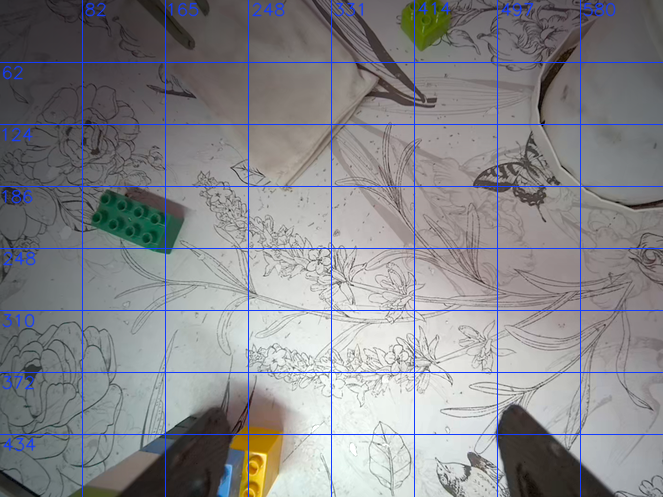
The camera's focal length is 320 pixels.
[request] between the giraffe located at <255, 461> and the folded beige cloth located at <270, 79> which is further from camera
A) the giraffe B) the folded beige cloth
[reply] B
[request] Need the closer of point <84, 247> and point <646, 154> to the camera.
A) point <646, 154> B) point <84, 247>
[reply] A
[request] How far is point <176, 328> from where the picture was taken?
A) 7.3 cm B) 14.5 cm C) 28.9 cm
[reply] C
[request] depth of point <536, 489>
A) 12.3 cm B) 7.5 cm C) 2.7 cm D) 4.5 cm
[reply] B
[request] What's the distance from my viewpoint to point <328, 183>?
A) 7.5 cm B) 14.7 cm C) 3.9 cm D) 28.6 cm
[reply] D
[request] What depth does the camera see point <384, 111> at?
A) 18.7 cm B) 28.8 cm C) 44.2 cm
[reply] B
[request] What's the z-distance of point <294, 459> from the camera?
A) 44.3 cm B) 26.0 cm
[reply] B
